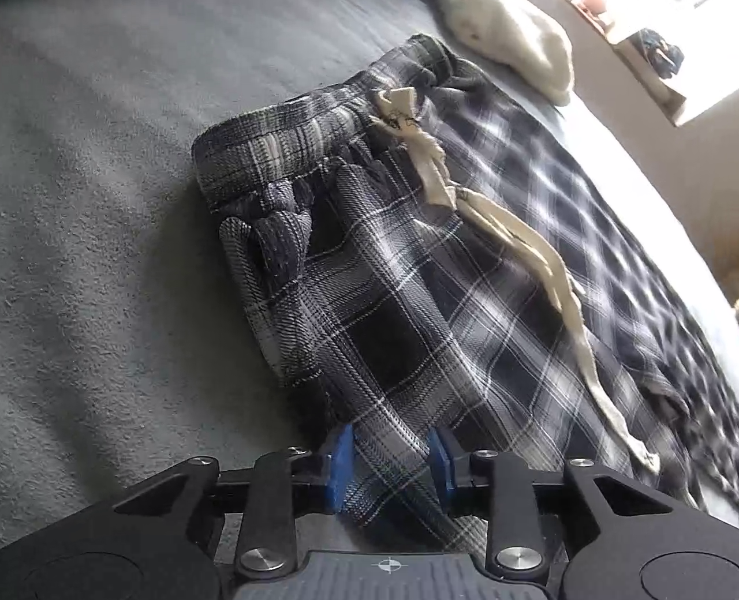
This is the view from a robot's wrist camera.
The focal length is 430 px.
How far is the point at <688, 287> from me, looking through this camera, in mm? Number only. 560
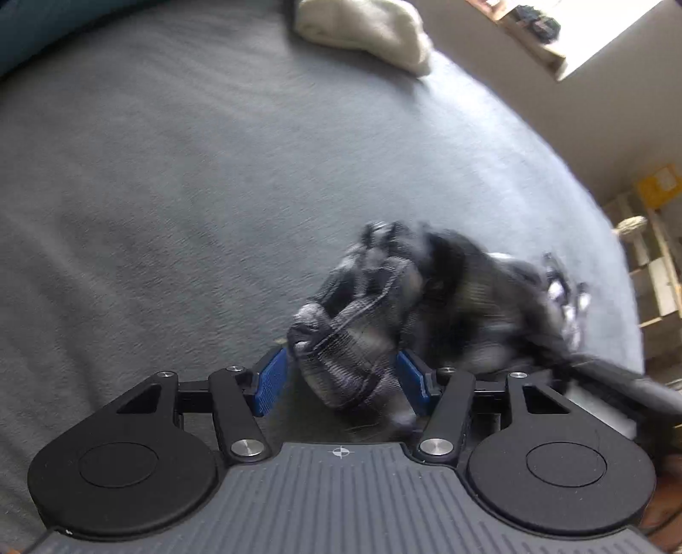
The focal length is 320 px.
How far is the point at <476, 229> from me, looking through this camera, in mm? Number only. 321
